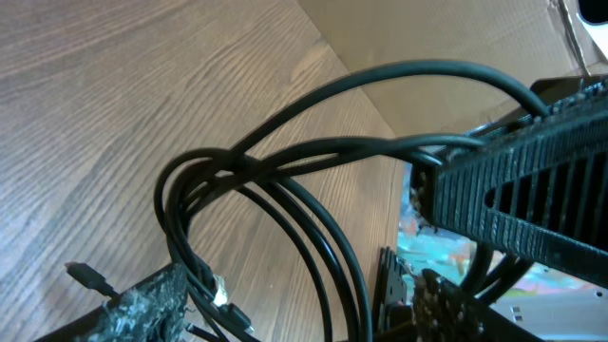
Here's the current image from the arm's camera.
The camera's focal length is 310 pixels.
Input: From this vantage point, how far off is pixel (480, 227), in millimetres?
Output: 85 mm
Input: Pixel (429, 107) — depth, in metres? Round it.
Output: 0.85 m
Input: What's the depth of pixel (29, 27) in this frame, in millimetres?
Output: 308 mm
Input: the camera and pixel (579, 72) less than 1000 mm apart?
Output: yep
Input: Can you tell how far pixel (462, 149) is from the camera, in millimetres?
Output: 89 mm
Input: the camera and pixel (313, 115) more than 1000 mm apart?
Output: nope
